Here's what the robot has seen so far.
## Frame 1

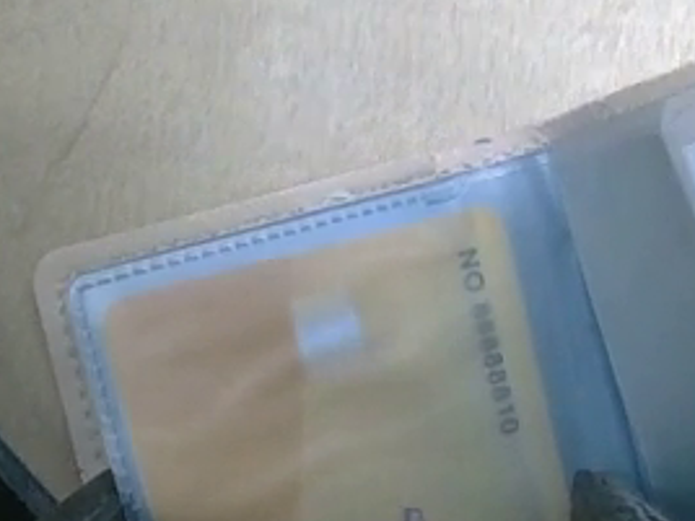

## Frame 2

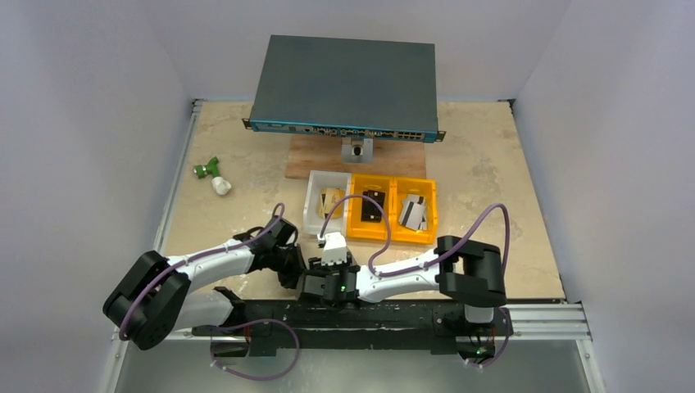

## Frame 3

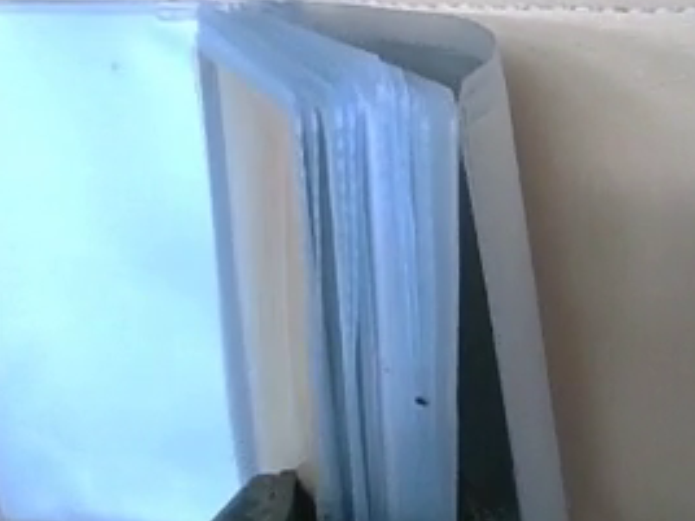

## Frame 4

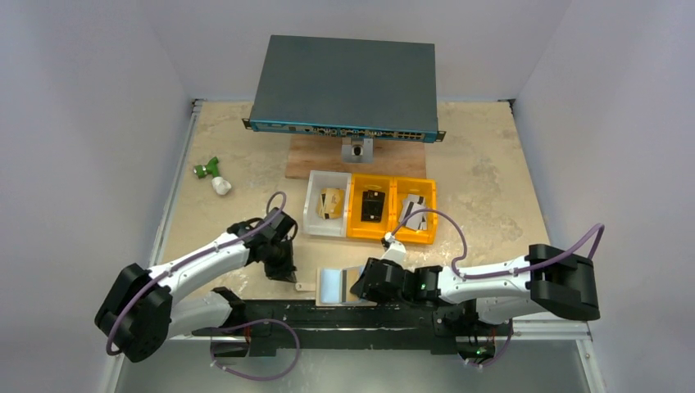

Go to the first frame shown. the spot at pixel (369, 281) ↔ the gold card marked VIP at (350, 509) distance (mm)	29
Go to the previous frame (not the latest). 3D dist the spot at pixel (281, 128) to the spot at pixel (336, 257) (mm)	21
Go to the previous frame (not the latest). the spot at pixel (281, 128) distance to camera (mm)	137
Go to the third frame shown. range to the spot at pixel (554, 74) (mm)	134
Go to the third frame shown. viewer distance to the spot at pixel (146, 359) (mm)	187
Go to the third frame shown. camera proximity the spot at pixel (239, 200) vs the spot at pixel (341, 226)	spot at pixel (341, 226)
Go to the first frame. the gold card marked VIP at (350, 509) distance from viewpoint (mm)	141
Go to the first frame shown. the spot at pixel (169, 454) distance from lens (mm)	141
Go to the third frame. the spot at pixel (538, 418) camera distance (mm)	138
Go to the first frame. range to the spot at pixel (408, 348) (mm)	144
